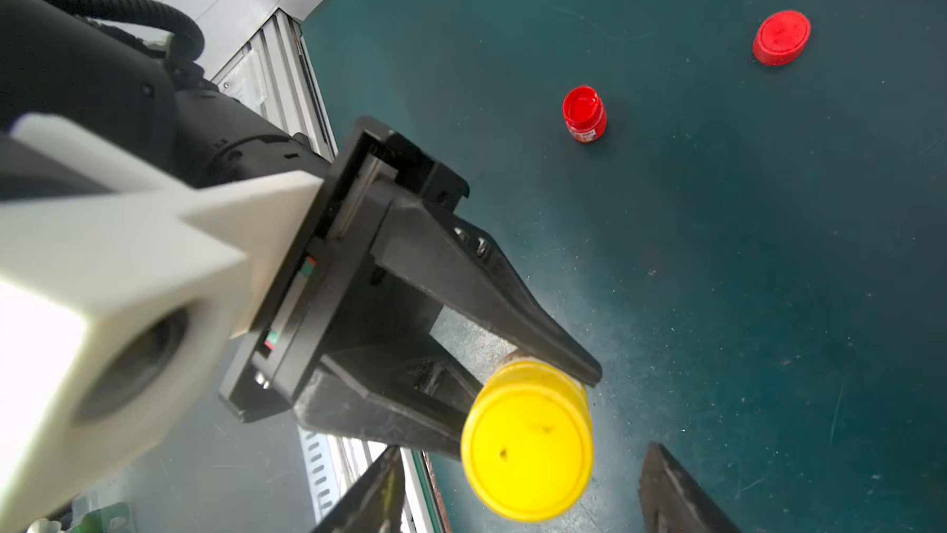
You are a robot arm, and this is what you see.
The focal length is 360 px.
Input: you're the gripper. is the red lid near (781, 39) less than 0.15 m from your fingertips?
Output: No
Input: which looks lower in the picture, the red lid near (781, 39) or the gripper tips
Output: The gripper tips
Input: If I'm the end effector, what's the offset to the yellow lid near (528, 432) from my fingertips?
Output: 0.00 m to the right; 0.01 m up; 0.00 m forward
